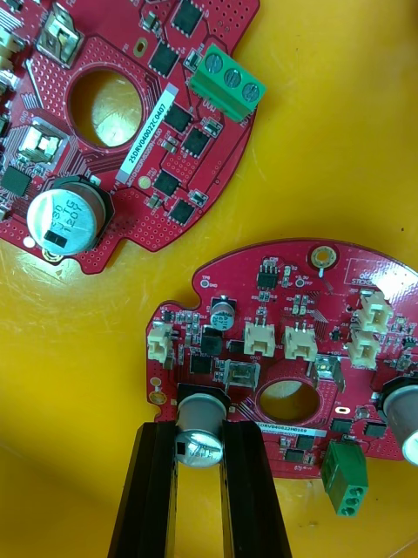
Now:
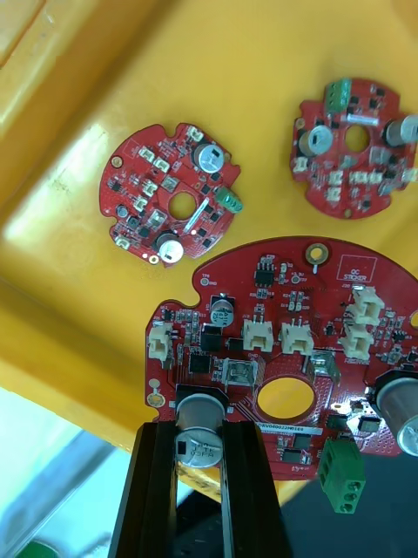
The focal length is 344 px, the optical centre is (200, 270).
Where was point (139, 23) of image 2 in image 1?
out of view
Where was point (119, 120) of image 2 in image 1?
out of view
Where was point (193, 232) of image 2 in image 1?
[146, 181]
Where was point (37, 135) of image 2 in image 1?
out of view
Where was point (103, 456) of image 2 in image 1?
out of view
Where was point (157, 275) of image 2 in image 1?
[76, 294]
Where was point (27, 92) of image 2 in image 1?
out of view
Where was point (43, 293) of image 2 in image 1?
out of view
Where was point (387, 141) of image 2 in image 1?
out of view
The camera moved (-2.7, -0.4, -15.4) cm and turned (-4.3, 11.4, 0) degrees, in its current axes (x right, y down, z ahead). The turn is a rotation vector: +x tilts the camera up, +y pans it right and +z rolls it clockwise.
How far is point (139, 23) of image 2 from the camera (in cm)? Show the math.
Match in image 1: out of view, so can't triangulate
Depth ≈ 18.9 cm
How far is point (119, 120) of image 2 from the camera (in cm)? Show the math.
Match in image 1: out of view, so can't triangulate
Depth ≈ 21.1 cm
